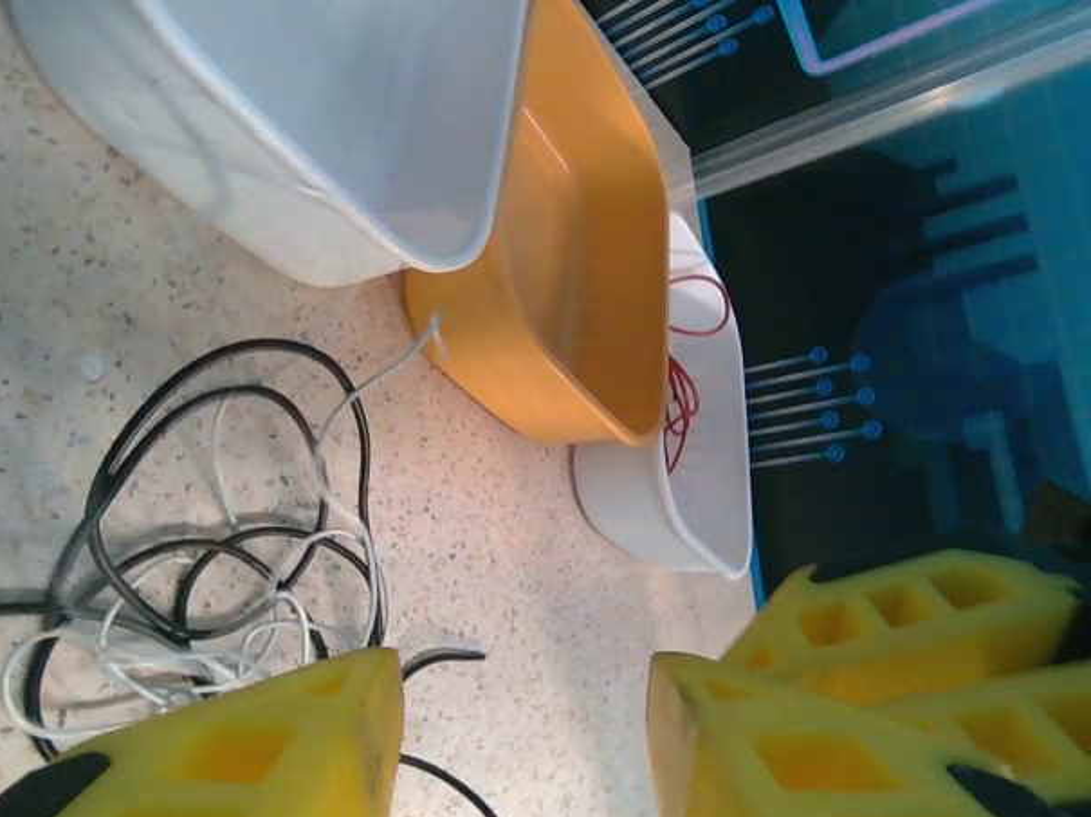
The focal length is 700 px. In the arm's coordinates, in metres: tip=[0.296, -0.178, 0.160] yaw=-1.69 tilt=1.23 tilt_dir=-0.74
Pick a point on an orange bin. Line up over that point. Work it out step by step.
Orange bin: at (568, 287)
Where the gripper would land: (5, 701)
Gap right in the image: about 0.257 m
Gap up in the image: about 0.260 m
Image right, in the arm's axes = (cos(yaw), sin(yaw)) = (cos(-1.69), sin(-1.69)) = (-0.119, -0.993)
Image up, in the arm's axes = (-sin(yaw), cos(yaw)) = (0.993, -0.119)
Move = gap right * image right + gap up * image up = 0.257 * (-0.119, -0.993) + 0.260 * (0.993, -0.119) = (0.228, -0.286) m
Target = tip + move = (0.296, -0.178) + (0.228, -0.286) = (0.524, -0.464) m
Distance to move = sqrt(0.228^2 + (-0.286)^2) = 0.366 m
Already lined up (within 0.02 m)? 0.366 >= 0.02, so no
